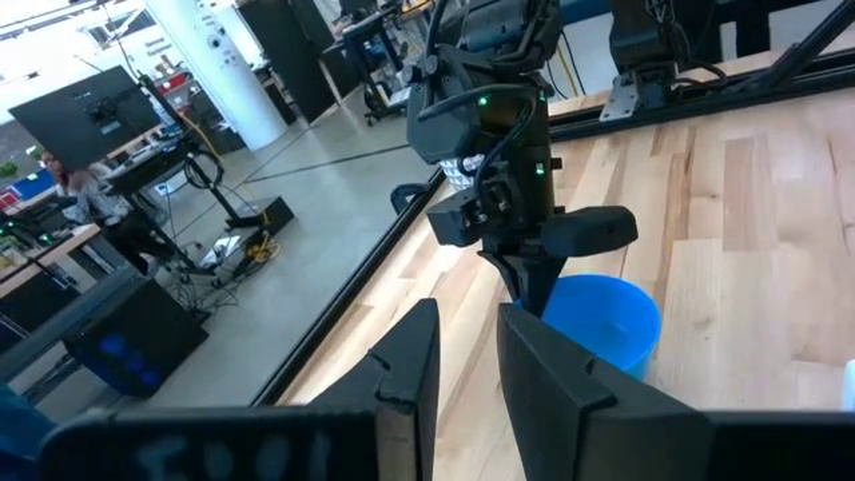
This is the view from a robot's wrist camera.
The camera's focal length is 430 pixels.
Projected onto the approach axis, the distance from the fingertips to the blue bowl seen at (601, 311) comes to 24 cm.
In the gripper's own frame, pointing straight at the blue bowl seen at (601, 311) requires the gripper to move down.
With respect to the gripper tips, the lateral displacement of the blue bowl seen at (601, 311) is 14 cm to the right.
